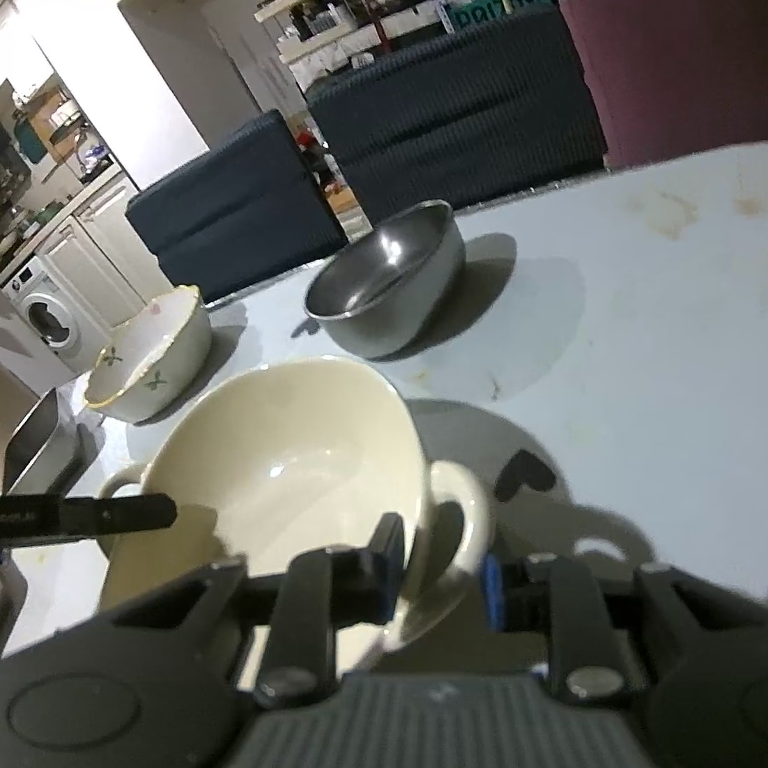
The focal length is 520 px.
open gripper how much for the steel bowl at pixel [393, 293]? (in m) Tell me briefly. The steel bowl at pixel [393, 293] is roughly 0.100 m across.
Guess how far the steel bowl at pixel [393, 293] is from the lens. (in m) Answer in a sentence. Looking through the camera, the steel bowl at pixel [393, 293] is about 0.273 m away.
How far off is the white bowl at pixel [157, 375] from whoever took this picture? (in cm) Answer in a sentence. The camera is separated from the white bowl at pixel [157, 375] by 36.6 cm.
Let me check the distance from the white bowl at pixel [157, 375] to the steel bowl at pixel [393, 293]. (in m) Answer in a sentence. The real-world distance between the white bowl at pixel [157, 375] and the steel bowl at pixel [393, 293] is approximately 0.223 m.
